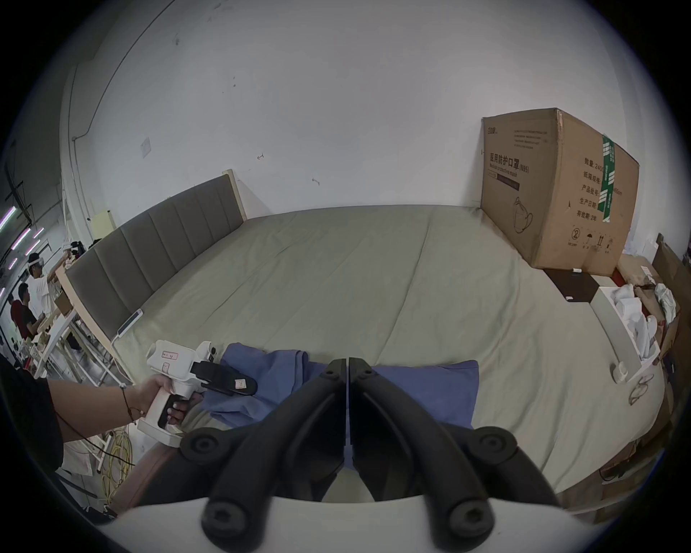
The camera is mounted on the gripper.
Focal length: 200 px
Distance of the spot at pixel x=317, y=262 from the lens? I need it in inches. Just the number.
25.2

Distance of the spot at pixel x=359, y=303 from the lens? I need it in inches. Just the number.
18.1

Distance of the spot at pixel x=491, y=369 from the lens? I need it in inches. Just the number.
10.7

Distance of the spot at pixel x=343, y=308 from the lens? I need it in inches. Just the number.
18.0

